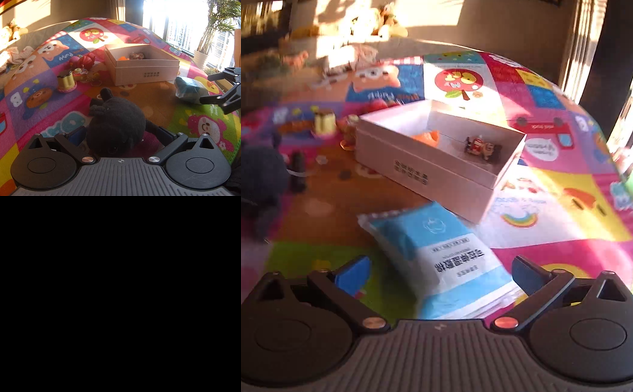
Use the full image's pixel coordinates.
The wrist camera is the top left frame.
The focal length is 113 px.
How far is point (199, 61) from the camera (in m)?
1.450
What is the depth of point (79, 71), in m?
0.296
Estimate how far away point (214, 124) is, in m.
0.186
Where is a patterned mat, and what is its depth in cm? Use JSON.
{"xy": [45, 96], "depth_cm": 24.2}
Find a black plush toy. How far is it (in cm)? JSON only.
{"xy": [115, 120], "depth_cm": 11.7}
